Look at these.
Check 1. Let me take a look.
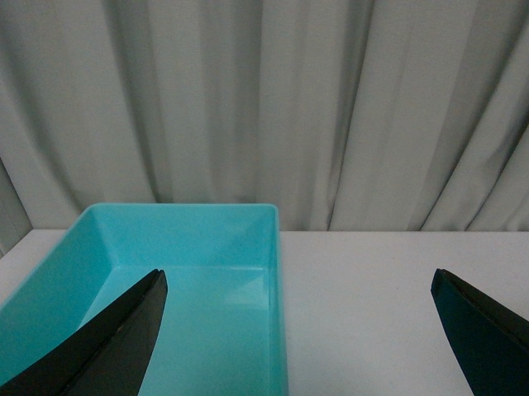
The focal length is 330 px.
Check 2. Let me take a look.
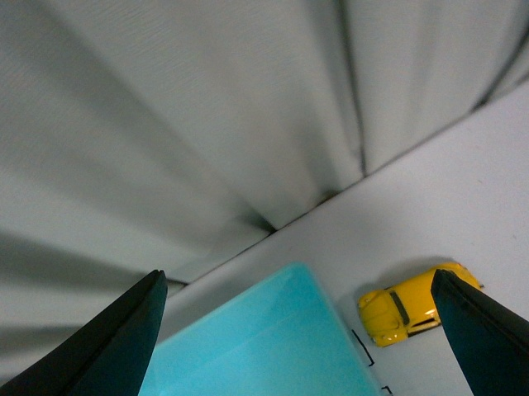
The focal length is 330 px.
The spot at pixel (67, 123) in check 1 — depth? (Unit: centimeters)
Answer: 45
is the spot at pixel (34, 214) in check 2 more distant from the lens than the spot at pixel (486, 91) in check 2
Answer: nope
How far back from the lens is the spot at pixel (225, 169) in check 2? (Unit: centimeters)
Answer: 24
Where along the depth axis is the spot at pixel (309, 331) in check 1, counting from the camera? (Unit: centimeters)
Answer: 39
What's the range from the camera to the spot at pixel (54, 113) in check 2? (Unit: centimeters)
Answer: 16
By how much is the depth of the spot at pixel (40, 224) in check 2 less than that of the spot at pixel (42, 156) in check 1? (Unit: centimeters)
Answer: 26
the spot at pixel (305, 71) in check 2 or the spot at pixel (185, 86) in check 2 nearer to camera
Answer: spot at pixel (185, 86) in check 2
